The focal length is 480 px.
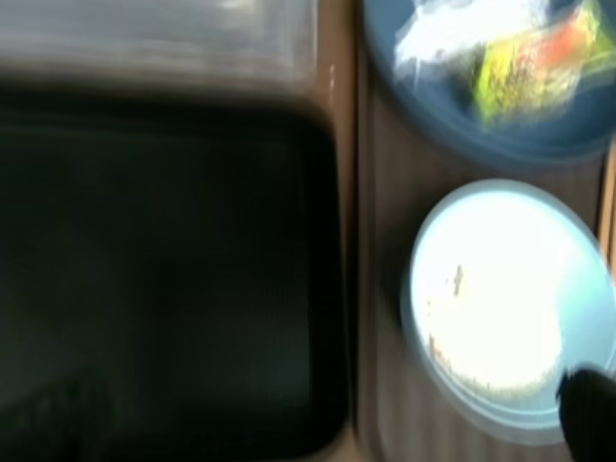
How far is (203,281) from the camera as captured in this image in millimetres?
255

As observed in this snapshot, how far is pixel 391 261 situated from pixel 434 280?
2.7 cm

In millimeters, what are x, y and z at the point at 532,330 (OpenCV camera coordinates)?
(131, 58, 272)

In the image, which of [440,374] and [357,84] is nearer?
[440,374]

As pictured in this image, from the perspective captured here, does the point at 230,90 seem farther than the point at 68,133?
Yes

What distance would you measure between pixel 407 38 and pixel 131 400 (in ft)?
0.911

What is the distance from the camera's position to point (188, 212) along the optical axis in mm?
266

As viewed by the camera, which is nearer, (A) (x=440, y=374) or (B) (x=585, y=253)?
(A) (x=440, y=374)

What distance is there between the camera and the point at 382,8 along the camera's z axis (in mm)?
321

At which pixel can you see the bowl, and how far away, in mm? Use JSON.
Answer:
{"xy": [516, 289], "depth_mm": 280}

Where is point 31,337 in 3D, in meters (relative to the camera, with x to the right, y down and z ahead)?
(-0.130, 0.050, 0.232)

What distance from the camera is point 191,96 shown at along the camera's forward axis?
291 millimetres

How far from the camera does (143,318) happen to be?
244mm

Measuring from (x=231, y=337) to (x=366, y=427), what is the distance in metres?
0.084

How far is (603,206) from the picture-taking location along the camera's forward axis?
12.36 inches

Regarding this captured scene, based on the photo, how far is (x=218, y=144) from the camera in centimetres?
28.2

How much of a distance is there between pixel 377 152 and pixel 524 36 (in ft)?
0.414

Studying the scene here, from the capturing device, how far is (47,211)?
25.3 centimetres
